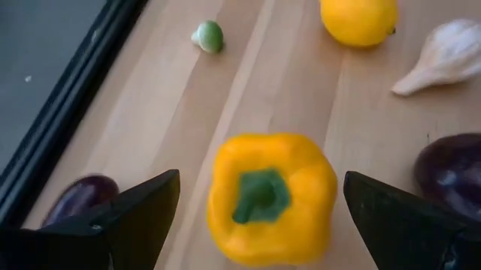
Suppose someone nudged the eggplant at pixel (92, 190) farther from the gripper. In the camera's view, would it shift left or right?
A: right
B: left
B

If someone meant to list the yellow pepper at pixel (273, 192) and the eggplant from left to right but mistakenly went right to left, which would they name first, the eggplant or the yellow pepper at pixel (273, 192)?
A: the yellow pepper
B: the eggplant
A

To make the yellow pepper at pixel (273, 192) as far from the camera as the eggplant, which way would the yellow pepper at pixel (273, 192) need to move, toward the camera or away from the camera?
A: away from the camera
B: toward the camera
A

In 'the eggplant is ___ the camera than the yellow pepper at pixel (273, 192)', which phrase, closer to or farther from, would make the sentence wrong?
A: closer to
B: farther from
A

